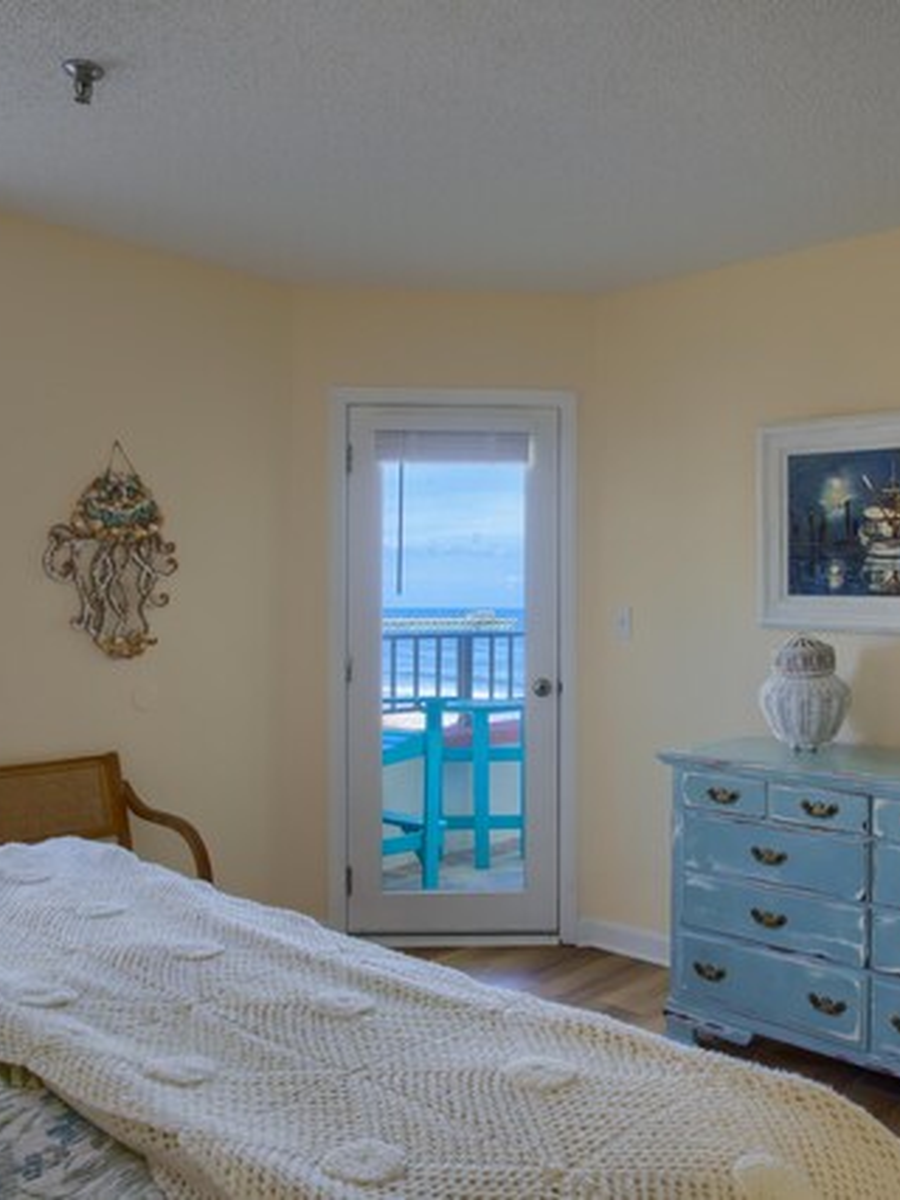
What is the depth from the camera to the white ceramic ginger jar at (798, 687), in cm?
309.4
